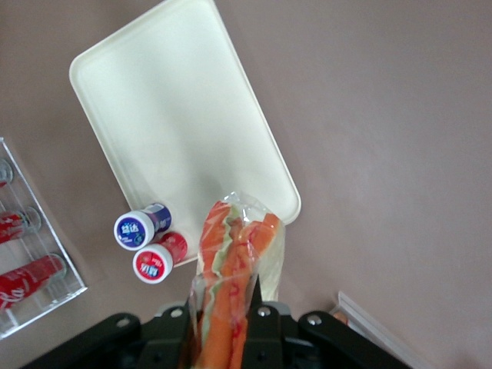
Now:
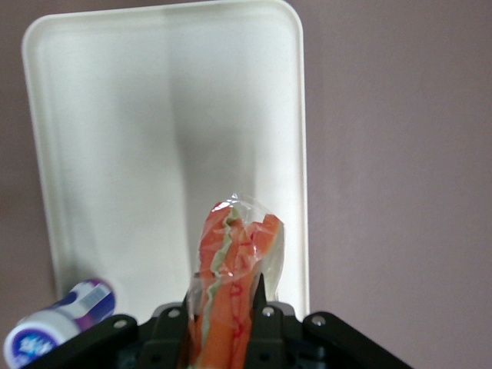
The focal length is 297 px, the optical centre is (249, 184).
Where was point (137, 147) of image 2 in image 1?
[149, 110]
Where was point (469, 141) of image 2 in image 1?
[344, 16]
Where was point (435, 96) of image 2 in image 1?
out of view
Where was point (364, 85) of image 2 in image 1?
[263, 13]
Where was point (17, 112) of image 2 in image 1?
[79, 120]
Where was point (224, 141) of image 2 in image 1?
[196, 85]
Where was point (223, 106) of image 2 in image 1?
[187, 64]
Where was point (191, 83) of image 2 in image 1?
[165, 59]
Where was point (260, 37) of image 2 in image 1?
[193, 14]
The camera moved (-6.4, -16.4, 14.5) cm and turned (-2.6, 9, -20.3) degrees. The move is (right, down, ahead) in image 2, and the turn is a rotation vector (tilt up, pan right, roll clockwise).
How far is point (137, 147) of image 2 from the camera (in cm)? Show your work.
Match in image 1: (149, 110)
Lens distortion: small
Corrected for the turn = (149, 110) rotated by (2.6, -9, 20.3) degrees = (131, 50)
Shift in y = 50 − 147 = -97 px
Pixels from centre = 50 − 184 = -134 px
Depth = (focal length × move down − pixels from centre × move ahead) ÷ shift = (297 × (-16.4) − (-134) × 14.5) ÷ (-97) = (-4870.8 − (-1943)) ÷ (-97) = -2927.8 ÷ (-97) = 30.2 cm
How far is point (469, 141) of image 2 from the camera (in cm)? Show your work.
Match in image 1: (344, 16)
Lens distortion: small
Corrected for the turn = (344, 16) rotated by (2.6, -9, 20.3) degrees = (350, 42)
Shift in x = 350 − 469 = -119 px
Pixels from centre = 350 − 249 = 101 px
Depth = (focal length × move right − pixels from centre × move ahead) ÷ shift = (297 × (-6.4) − 101 × 14.5) ÷ (-119) = (-1900.8 − 1464.5) ÷ (-119) = -3365.3 ÷ (-119) = 28.3 cm
